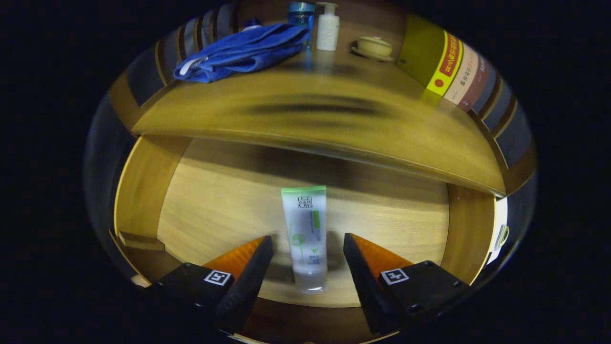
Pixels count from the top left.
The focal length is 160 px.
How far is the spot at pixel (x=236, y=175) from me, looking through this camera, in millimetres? around 216 mm
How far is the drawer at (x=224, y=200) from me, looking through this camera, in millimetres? around 197 mm
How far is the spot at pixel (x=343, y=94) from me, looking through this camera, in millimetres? around 115 mm
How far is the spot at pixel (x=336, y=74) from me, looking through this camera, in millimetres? around 138 mm
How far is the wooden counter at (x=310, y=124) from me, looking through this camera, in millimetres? around 96 mm
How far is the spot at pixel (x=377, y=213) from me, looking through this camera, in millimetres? around 195 mm
